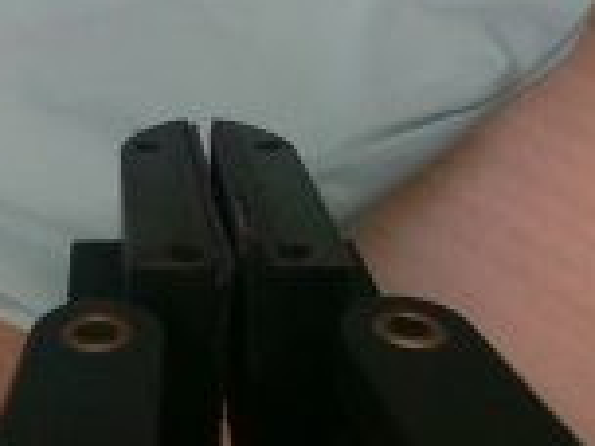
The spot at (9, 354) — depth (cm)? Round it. 15 cm
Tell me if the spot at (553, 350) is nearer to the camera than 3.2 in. no
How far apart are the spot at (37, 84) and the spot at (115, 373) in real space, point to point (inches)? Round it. 5 in
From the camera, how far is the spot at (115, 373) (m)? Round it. 0.07 m
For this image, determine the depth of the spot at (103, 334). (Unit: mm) 72 mm
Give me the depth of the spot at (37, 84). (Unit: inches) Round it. 7 in
